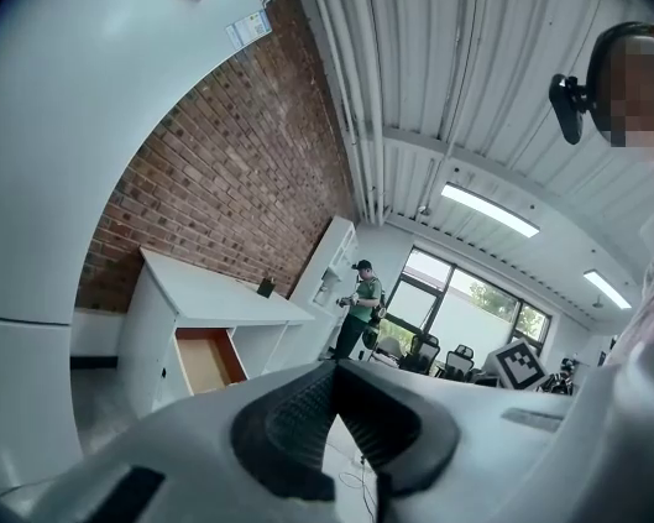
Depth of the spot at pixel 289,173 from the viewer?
147 cm.
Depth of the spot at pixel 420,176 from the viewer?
225 cm.
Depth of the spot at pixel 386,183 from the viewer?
277 cm.
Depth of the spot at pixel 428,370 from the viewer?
247 cm.
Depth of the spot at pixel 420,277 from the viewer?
333 cm.
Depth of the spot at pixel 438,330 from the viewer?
296 cm.
